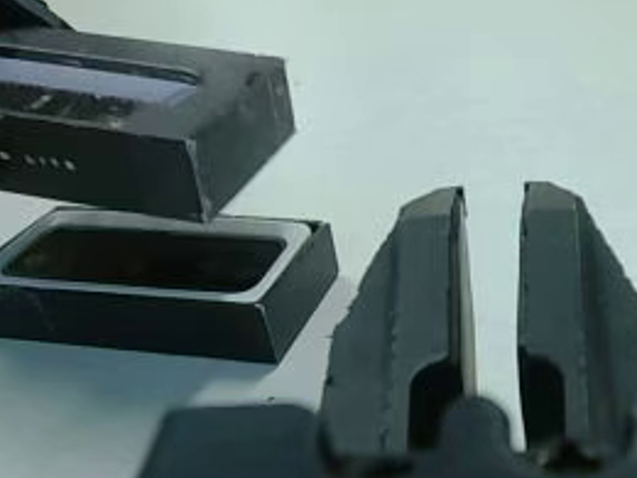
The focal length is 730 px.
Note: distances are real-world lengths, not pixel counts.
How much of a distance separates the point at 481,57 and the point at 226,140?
10.54 inches

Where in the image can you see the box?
(140, 290)

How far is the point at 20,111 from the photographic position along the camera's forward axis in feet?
0.74

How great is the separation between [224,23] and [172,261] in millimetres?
384

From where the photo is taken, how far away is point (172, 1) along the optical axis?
67.3 cm

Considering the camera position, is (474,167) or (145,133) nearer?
(145,133)

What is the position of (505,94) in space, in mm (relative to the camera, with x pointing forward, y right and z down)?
(383, 100, -79)

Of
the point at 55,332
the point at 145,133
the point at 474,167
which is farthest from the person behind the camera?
the point at 474,167

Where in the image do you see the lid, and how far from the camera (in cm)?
[91,121], 21.5 cm

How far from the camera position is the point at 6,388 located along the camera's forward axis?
0.24 m

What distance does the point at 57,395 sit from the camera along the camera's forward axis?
0.24 metres

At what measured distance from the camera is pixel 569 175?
29.5 cm

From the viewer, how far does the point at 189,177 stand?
208 millimetres

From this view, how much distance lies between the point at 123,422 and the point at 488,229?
0.14 m

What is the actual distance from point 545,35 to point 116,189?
1.102ft

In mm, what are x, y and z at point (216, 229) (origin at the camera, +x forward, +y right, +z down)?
(262, -33, -3)

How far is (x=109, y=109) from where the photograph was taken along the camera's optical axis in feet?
0.72

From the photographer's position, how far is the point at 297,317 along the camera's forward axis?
0.24 metres

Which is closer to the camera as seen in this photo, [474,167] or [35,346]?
[35,346]
